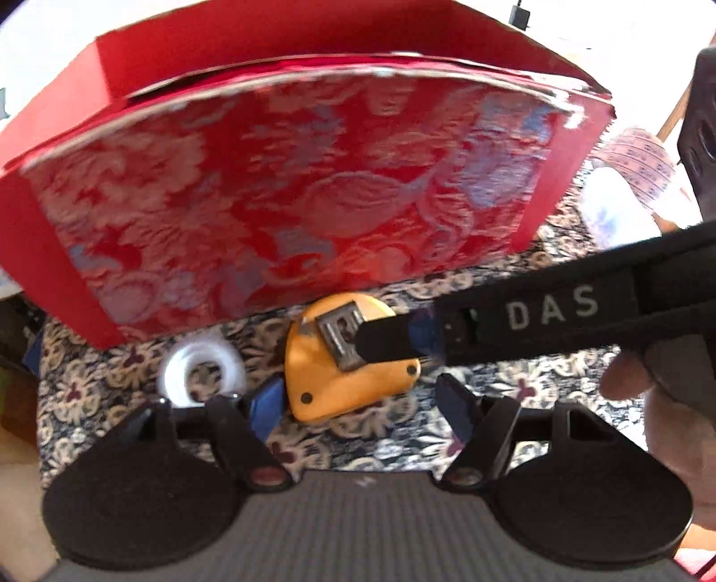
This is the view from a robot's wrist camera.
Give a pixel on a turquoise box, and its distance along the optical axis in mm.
I can't spot any turquoise box.

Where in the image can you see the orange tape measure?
(353, 384)

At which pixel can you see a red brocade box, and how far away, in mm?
(291, 197), 107 millimeters

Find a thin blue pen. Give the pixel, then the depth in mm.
I can't tell, because I don't see any thin blue pen.

